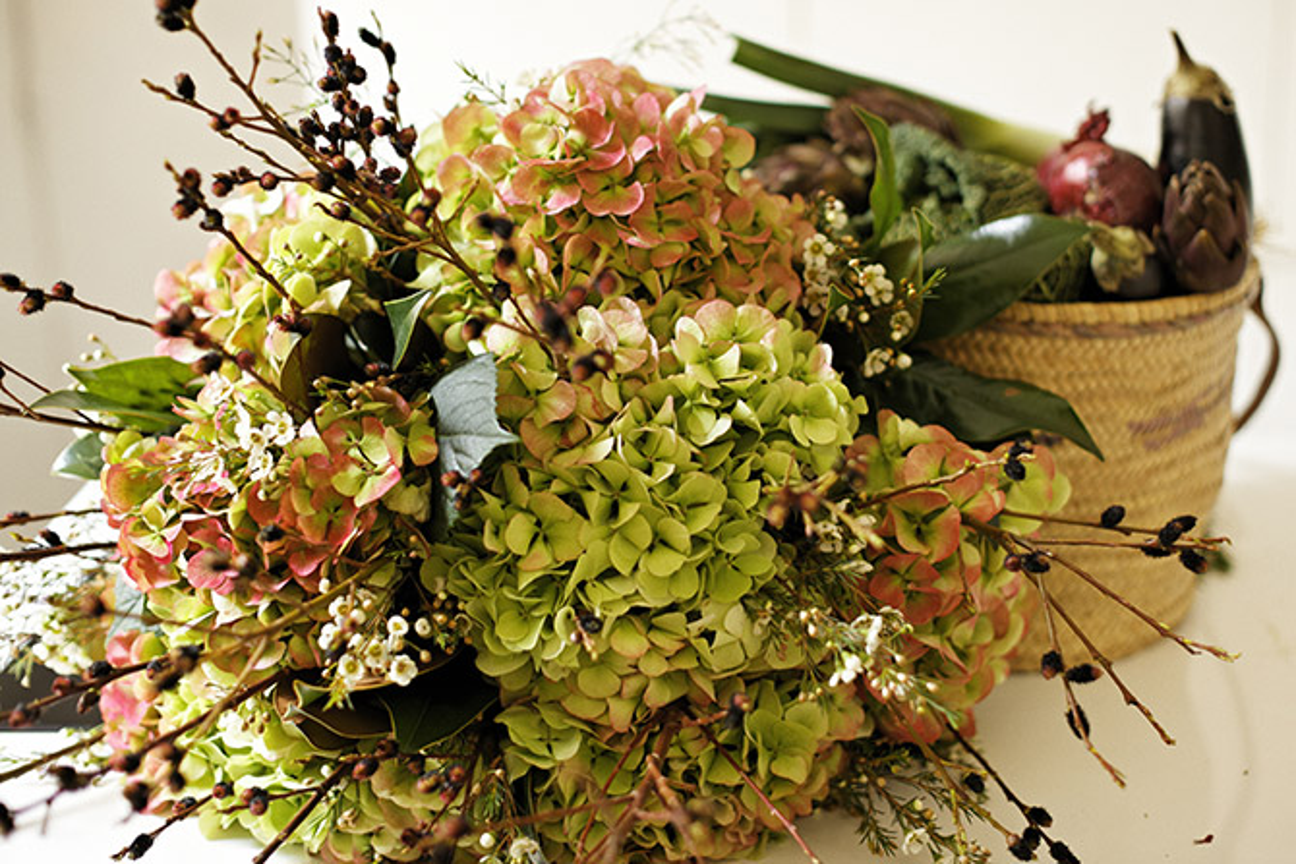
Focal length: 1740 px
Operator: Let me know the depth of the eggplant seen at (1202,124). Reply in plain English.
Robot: 113.6 centimetres from the camera.
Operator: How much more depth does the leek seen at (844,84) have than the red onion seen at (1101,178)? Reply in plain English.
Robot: My estimate is 18.6 centimetres.
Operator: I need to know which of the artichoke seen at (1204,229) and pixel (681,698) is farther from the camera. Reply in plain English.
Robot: The artichoke seen at (1204,229) sits farther back.
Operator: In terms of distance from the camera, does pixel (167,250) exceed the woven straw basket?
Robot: yes
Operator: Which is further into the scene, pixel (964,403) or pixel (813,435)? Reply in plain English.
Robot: Pixel (964,403), it's more distant.
